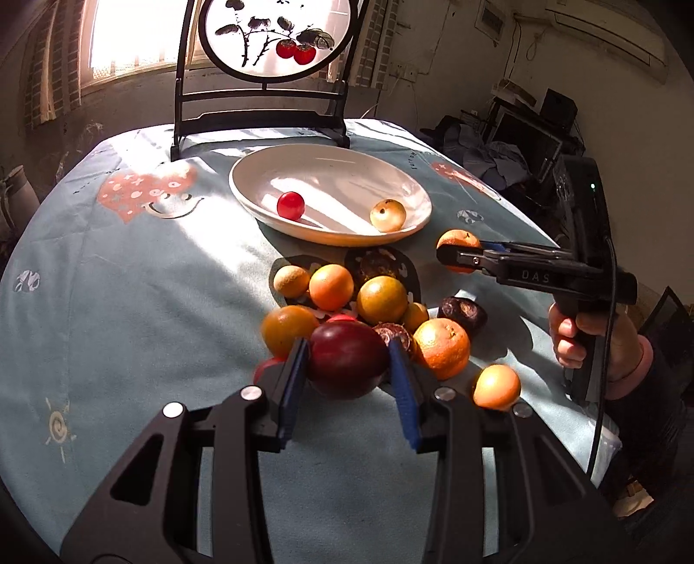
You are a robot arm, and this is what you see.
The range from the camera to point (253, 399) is seven centimetres.
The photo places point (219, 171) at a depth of thirty-four centimetres.
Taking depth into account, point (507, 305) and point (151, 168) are fifty-three centimetres apart.
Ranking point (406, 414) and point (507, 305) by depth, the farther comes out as point (507, 305).
